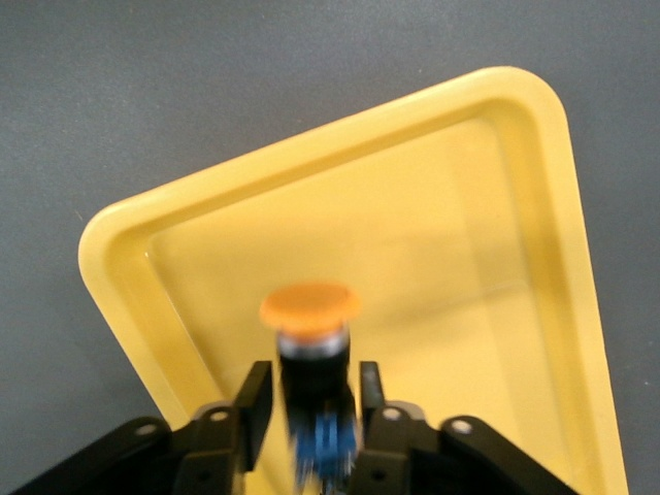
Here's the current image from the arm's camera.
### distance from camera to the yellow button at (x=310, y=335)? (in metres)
The camera is 0.159 m from the yellow button at (x=310, y=335).

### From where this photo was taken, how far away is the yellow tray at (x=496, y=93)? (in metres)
Its depth is about 0.192 m.

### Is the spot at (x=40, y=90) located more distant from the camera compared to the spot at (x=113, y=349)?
No.

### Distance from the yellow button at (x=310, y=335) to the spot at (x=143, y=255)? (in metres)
About 0.131 m.

